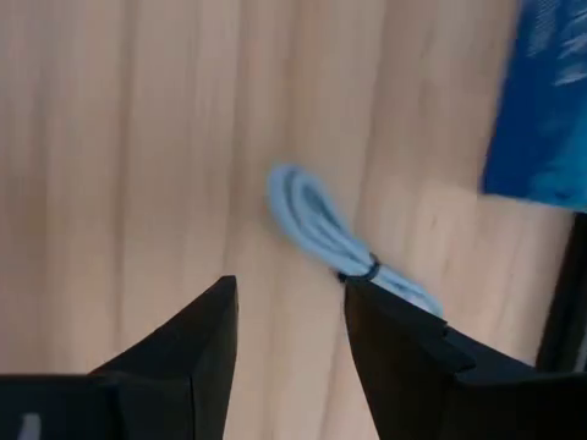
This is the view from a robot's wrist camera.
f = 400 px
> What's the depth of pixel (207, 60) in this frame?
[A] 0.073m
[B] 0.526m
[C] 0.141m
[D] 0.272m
C
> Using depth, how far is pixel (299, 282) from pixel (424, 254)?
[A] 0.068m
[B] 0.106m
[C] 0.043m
A
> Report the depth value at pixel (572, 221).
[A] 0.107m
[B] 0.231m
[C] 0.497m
B
